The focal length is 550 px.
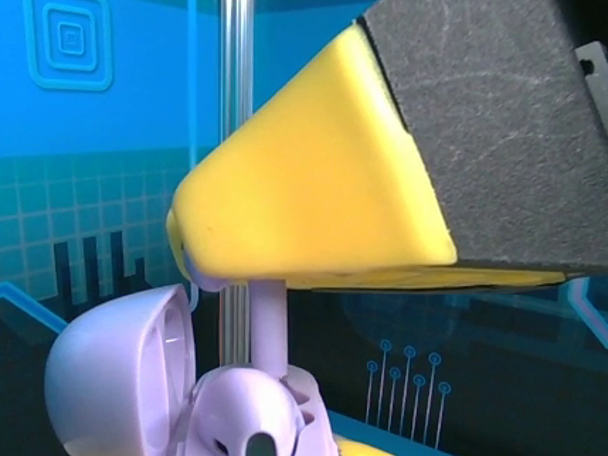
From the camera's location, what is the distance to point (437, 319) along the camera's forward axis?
2.505 ft

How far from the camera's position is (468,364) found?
2.457 feet

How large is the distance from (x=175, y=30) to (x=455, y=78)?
0.77 metres

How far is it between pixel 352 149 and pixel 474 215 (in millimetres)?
18

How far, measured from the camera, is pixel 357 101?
7.4 cm

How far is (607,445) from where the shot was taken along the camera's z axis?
0.67m

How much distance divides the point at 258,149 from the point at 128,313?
0.03 meters

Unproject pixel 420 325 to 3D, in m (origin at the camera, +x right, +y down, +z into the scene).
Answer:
(0.161, 0.136, 0.779)

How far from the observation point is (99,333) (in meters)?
0.06

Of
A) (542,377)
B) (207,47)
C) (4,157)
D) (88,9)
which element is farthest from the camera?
(207,47)

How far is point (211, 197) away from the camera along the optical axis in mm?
81

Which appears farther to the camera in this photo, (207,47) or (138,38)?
(207,47)

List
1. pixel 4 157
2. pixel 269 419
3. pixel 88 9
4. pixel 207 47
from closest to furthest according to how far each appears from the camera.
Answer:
1. pixel 269 419
2. pixel 4 157
3. pixel 88 9
4. pixel 207 47

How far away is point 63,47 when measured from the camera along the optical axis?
2.073ft

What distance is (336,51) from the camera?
0.07 meters

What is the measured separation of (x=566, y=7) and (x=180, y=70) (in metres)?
0.76

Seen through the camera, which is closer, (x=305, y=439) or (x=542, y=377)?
(x=305, y=439)

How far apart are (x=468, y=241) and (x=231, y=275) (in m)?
0.03

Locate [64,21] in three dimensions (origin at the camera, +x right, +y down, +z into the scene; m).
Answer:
(-0.277, -0.238, 0.630)

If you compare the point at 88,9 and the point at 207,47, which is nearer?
the point at 88,9

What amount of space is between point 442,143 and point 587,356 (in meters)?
0.69

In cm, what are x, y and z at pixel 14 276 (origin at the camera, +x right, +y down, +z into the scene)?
(-33.6, 5.6, 60.9)

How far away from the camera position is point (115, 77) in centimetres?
69.9
